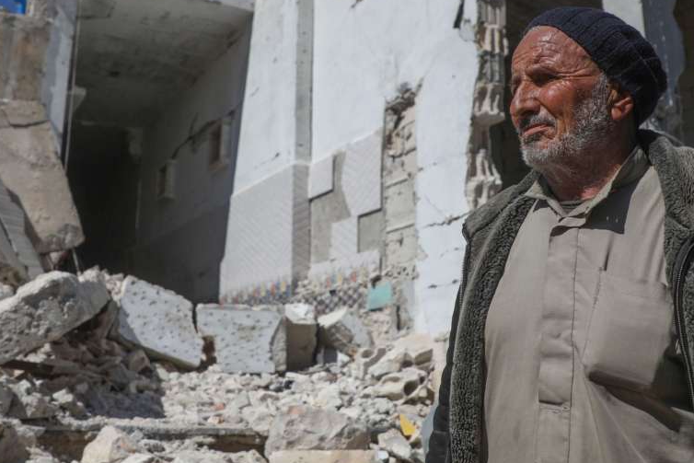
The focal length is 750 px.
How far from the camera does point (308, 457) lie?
3.97 meters

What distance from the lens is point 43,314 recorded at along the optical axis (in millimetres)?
4957

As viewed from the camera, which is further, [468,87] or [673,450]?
[468,87]

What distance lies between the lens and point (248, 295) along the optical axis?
31.0ft

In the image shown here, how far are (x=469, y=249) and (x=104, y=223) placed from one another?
14.0m

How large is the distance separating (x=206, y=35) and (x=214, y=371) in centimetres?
614

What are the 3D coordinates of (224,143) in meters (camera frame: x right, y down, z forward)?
(-1.76, -1.27, 10.72)

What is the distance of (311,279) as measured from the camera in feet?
28.0

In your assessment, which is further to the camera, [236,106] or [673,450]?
[236,106]

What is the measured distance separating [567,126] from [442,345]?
4.29 m

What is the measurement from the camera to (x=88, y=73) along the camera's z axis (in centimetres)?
1192

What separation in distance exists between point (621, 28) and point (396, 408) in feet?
13.1

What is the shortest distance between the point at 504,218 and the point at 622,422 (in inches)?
22.2

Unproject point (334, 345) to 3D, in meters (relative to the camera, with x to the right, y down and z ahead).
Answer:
(-0.12, 1.11, 7.33)

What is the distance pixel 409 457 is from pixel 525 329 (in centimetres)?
296

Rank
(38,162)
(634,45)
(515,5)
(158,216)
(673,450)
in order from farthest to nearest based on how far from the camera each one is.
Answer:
(158,216)
(515,5)
(38,162)
(634,45)
(673,450)

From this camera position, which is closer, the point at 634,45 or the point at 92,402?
the point at 634,45

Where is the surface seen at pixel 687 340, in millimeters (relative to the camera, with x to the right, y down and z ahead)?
(595, 190, 1312)

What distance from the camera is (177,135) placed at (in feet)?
41.3

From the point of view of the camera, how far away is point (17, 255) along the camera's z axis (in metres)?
7.00

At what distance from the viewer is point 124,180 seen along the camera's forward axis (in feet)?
47.0

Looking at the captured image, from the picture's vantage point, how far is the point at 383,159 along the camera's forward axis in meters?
7.81

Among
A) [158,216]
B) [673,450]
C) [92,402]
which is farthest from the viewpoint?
[158,216]
